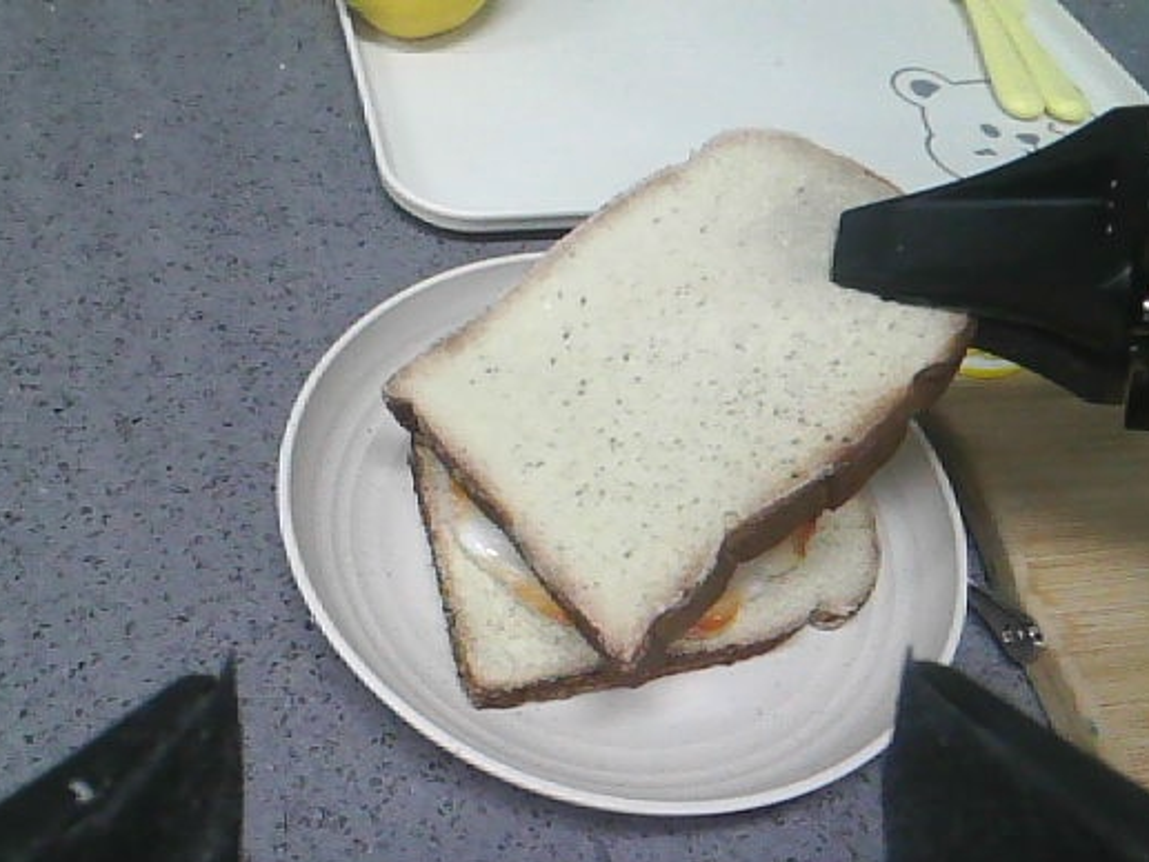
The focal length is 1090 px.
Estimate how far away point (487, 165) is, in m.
0.439
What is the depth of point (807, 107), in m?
0.508
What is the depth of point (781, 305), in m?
0.278
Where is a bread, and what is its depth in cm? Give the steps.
Pixel: (674, 394)
Edge pixels: (509, 534), (829, 259)
Size in pixels = sqrt((829 - 509)**2 + (534 - 259)**2) = 422 px
Physical size ~ 11.0 cm
Depth = focal length * physical size / size in pixels = 1090 * 11.0 / 422 = 28.4 cm
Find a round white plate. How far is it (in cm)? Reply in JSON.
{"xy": [747, 734], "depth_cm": 29.3}
